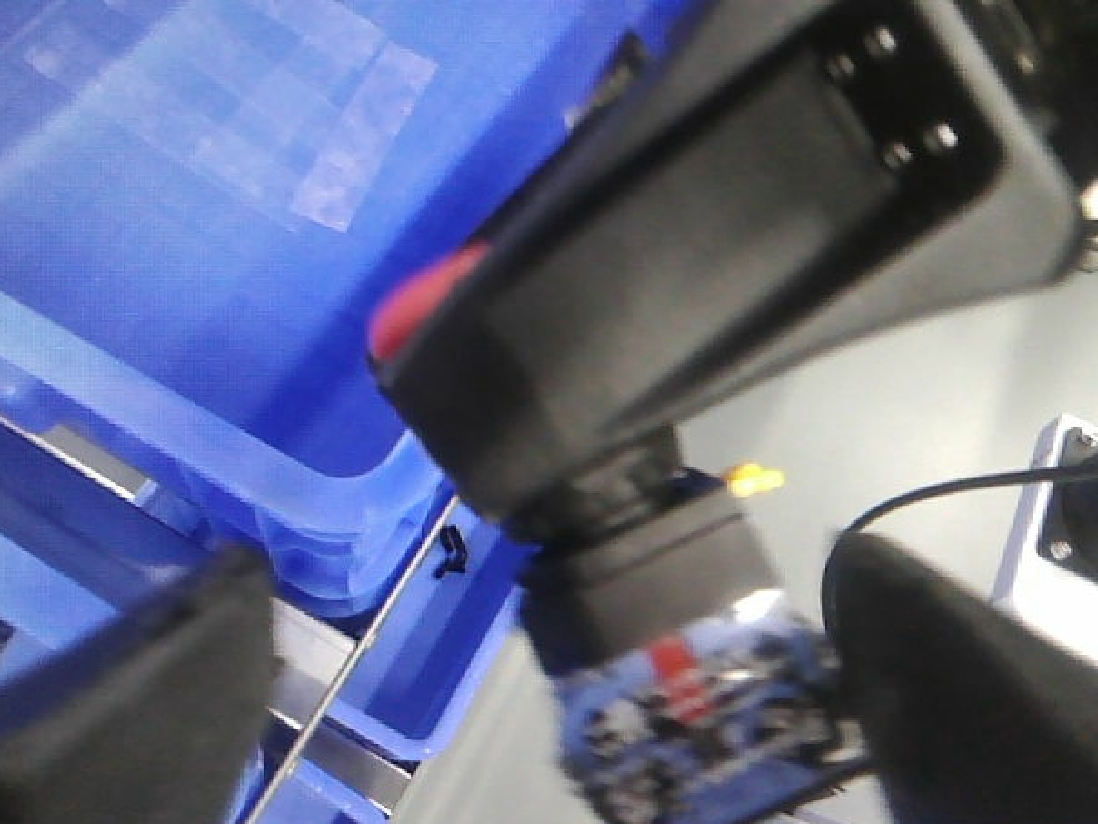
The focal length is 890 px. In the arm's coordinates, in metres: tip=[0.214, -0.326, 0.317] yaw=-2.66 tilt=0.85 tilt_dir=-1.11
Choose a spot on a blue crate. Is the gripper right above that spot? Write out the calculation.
Blue crate: pixel (204, 180)
Going straight down, the gripper lands at: (538, 670)
Error right in the image ≈ -0.158 m
Error up in the image ≈ 0.279 m
Image right, in the arm's axes = (cos(yaw), sin(yaw)) = (cos(-2.66), sin(-2.66)) = (-0.886, -0.463)
Image up, in the arm's axes = (-sin(yaw), cos(yaw)) = (0.463, -0.886)
Move = error right * image right + error up * image up = -0.158 * (-0.886, -0.463) + 0.279 * (0.463, -0.886) = (0.269, -0.174) m
Target = tip + move = (0.214, -0.326) + (0.269, -0.174) = (0.483, -0.500) m
Distance to move = sqrt(0.269^2 + (-0.174)^2) = 0.320 m
Lined up (within 0.02 m)? 0.320 >= 0.02, so no
